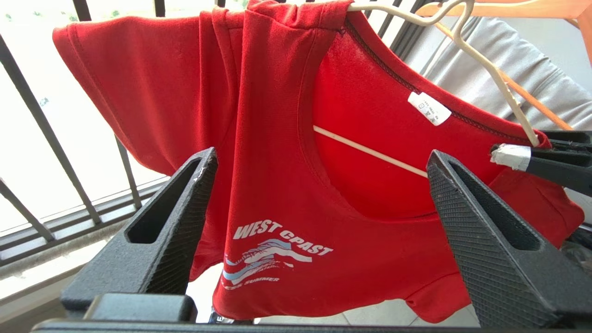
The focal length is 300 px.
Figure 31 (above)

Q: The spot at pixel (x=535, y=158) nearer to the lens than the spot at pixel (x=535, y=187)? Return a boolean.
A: true
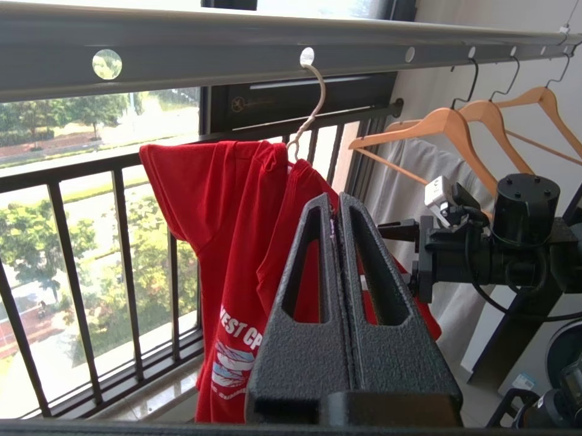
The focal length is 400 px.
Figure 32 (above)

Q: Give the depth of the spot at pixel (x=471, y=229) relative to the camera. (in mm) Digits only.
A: 404
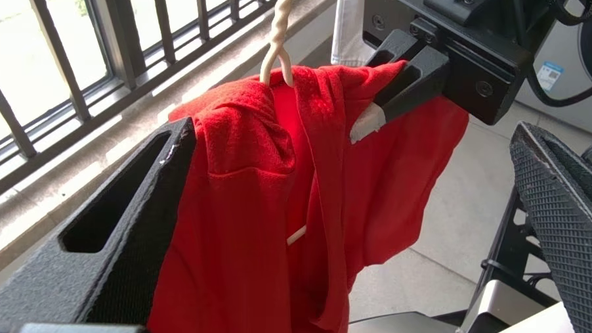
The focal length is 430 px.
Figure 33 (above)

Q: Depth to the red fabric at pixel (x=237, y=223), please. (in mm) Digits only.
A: 180
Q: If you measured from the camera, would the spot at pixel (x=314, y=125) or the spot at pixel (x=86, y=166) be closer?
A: spot at pixel (x=314, y=125)
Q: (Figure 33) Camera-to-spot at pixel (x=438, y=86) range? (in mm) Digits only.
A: 255
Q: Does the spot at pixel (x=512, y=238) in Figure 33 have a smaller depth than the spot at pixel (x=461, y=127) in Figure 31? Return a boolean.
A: false
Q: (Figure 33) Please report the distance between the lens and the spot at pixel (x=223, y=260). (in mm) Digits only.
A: 187
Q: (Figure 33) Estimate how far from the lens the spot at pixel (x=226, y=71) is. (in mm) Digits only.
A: 1194
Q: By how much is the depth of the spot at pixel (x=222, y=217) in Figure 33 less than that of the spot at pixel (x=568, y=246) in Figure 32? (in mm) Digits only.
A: 194
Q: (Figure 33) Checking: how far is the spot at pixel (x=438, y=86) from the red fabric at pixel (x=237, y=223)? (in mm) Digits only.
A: 152
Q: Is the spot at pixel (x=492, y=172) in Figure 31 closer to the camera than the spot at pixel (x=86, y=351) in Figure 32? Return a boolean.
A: true
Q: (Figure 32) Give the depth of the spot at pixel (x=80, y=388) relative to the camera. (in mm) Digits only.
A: 1197
